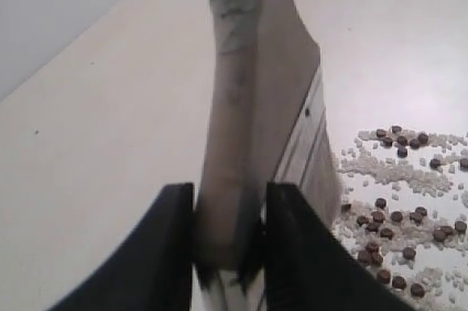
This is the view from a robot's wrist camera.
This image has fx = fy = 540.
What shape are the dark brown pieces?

They are small and roughly round.

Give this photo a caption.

A gripper holds a tool over a pale surface scattered with small brown and whitish pieces.

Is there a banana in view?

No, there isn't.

How much should the claw move across and up or down to aim at the spot at (x=248, y=59) in cm? Roughly is fine.

Right 0cm; up 3cm

What move in the plane normal to the approach direction makes the tool tip face the beans at (x=441, y=229) head-on in cm? Roughly is fine.

Right 13cm; down 14cm

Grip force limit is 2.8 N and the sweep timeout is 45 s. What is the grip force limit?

2.8 N

